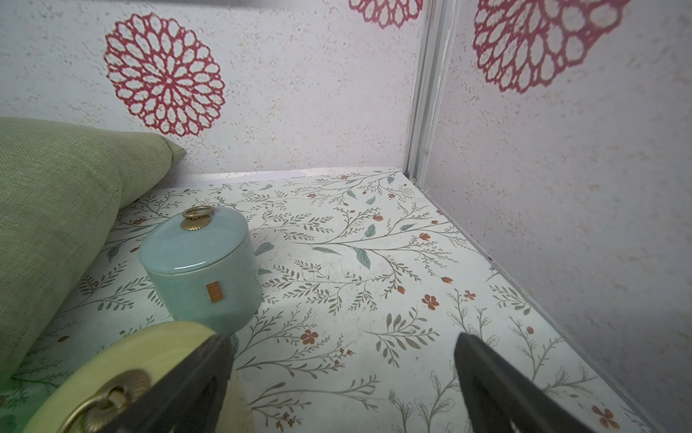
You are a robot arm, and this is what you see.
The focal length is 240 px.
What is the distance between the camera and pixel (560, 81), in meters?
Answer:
0.267 meters
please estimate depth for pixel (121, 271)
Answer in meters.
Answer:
0.281 meters
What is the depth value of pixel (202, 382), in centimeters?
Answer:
7.5 centimeters
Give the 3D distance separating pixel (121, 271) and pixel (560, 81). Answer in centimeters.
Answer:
53.7 centimeters
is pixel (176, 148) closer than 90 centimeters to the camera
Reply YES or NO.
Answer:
YES
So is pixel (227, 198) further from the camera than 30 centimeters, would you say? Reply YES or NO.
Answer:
YES
